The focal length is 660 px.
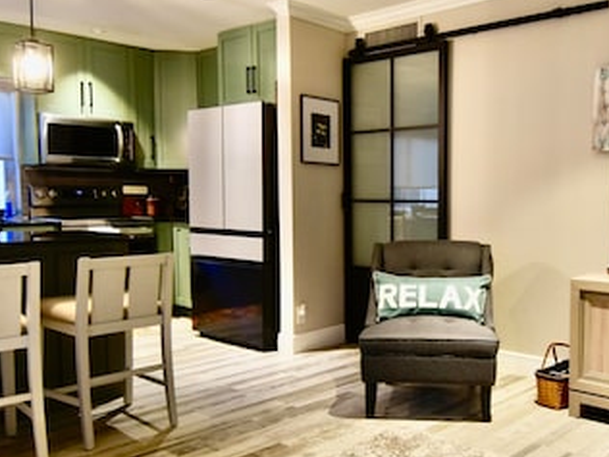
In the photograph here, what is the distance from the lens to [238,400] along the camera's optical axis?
12.6 ft

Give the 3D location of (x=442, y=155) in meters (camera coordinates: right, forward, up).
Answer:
(0.96, 4.53, 0.51)

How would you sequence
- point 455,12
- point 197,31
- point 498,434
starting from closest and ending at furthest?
point 498,434 < point 455,12 < point 197,31

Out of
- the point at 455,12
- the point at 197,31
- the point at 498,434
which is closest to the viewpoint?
the point at 498,434

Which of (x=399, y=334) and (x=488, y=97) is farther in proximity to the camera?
(x=488, y=97)

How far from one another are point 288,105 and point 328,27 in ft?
2.39

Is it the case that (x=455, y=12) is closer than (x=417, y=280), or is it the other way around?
(x=417, y=280)

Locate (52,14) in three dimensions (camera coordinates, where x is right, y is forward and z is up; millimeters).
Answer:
(-1873, 5535, 1625)

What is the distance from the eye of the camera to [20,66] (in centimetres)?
390

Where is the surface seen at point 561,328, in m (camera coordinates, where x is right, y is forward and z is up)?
(1.59, 3.88, -0.62)

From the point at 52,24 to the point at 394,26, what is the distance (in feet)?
9.31

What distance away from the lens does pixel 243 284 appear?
16.9 ft

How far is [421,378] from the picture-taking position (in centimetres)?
329

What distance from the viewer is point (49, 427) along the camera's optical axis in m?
3.51

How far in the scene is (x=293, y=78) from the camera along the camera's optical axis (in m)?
4.92

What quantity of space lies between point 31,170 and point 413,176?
3422mm

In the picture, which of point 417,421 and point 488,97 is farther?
point 488,97

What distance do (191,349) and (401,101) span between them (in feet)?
7.98

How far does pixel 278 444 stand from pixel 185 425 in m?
0.58

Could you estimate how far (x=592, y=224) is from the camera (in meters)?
3.69

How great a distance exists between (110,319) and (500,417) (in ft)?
6.52

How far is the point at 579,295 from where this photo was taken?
3220 millimetres

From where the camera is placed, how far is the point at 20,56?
390cm
